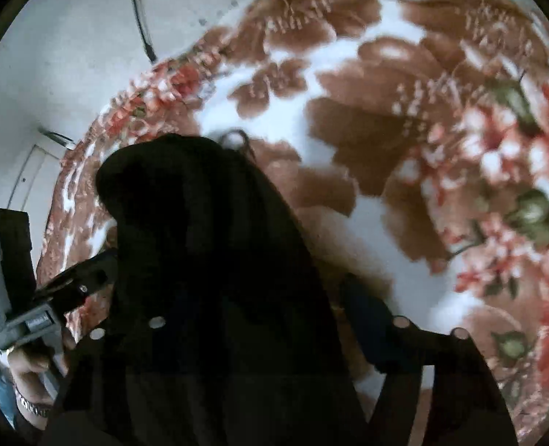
Query: Which would the camera see as farther away: the surface at x=220, y=60 or the surface at x=411, y=236?
Result: The surface at x=220, y=60.
Query: Which would the camera see as farther away: the surface at x=276, y=120 or the surface at x=328, y=194?
Result: The surface at x=276, y=120.
Query: Which would the camera see as farther away: the surface at x=437, y=104 or the surface at x=347, y=85?
Result: The surface at x=347, y=85.
Query: Taking 30 cm as the threshold, is the surface at x=303, y=192 beyond it from the camera?
Result: No.
Query: The surface at x=437, y=104 from the surface at x=303, y=192, distance?
Result: 12.3 cm.
Query: If you stretched a string from the surface at x=276, y=120 straight to the surface at x=411, y=236, how long would it be?
Result: 13.2 cm.
